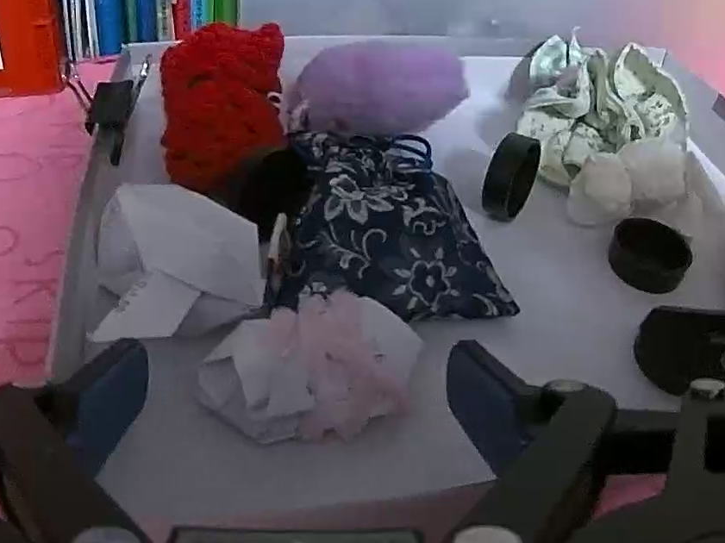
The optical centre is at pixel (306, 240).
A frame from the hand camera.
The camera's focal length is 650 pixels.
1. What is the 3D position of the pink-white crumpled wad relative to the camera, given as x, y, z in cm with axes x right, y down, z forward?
(0.4, 4.5, 16.8)
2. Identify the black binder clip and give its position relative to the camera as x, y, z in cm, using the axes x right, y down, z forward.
(-7.3, -3.7, 24.7)
